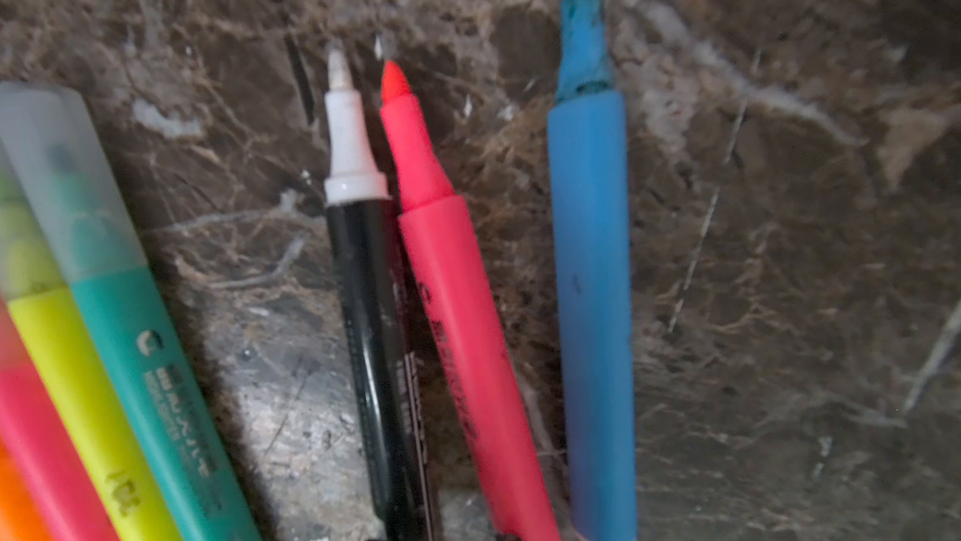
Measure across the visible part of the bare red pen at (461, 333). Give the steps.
Actual size ≈ 1.5 cm
Edge pixels: (435, 342), (500, 322)
Size in the image = √((500 − 435)² + (342 − 322)²) = 68 px
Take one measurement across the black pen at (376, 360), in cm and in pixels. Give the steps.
Actual size ≈ 1.3 cm
Edge pixels: (351, 364), (412, 355)
Size in the image = √((412 − 351)² + (364 − 355)²) = 62 px
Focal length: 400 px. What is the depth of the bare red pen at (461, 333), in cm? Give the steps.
Distance from the camera = focal length × actual size ÷ size in the image = 400 × 1.5 ÷ 68 = 8.8 cm
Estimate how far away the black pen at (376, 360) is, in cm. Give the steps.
Distance from the camera = focal length × actual size ÷ size in the image = 400 × 1.3 ÷ 62 = 8.4 cm
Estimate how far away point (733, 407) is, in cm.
10.2
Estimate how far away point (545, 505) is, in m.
0.097
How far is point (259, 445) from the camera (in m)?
0.108
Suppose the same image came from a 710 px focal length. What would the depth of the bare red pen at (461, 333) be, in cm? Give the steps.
Distance from the camera = focal length × actual size ÷ size in the image = 710 × 1.5 ÷ 68 = 15.7 cm
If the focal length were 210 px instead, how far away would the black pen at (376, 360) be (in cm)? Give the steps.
Distance from the camera = focal length × actual size ÷ size in the image = 210 × 1.3 ÷ 62 = 4.4 cm
